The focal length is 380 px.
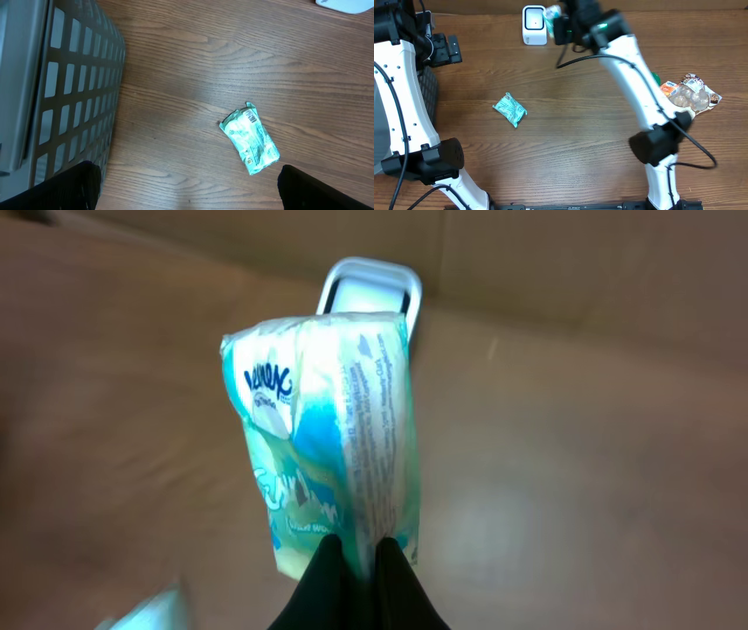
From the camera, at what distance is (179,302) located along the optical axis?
458mm

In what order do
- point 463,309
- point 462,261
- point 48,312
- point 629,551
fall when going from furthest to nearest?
point 48,312
point 463,309
point 462,261
point 629,551

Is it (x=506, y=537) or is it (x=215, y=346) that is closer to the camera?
(x=506, y=537)

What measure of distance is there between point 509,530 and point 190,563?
29.5 centimetres

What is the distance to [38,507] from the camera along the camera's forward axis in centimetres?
39.7

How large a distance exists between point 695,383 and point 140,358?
0.58 meters

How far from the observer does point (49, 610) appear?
1.186 feet

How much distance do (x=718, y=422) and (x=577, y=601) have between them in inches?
8.03

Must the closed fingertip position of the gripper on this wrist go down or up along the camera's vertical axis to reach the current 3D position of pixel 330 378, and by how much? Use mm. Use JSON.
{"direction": "up", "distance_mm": 43}

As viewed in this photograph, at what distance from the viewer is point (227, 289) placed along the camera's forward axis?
0.46 meters

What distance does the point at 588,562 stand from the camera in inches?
12.34

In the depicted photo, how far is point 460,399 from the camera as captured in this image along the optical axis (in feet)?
1.22

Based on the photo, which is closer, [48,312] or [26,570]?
[26,570]

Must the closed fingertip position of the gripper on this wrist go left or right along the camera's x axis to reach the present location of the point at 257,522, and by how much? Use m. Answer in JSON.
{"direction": "left", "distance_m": 0.108}

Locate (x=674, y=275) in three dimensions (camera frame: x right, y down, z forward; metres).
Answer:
(0.247, -0.117, 0.305)

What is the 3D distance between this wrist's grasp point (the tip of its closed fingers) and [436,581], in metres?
0.26

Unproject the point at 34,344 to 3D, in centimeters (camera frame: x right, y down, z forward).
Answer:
(-42.0, -9.2, 46.8)

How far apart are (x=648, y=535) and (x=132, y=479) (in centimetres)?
48.9

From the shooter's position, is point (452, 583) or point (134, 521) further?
point (134, 521)

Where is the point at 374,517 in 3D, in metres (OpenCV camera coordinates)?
(0.001, 0.022, 0.084)

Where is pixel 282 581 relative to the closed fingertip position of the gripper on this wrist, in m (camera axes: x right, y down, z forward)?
(-0.080, 0.113, 0.247)

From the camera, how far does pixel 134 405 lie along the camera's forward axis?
421 mm

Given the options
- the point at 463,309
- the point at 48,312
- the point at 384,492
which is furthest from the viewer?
the point at 48,312

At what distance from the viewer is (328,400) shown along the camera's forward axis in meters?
0.08

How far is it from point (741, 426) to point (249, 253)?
536mm

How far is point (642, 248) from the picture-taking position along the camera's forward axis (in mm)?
291

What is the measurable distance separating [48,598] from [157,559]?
0.12 m
